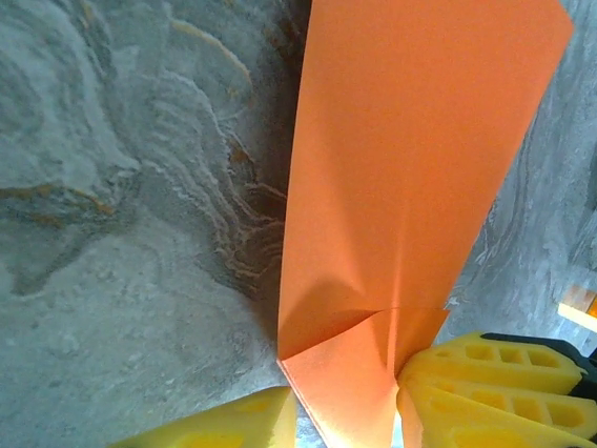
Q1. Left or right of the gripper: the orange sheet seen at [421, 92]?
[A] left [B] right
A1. B

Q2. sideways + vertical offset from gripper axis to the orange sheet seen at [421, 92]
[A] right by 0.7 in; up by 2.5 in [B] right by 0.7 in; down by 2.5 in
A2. A

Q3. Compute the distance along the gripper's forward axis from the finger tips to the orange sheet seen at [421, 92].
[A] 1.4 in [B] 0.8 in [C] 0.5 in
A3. A

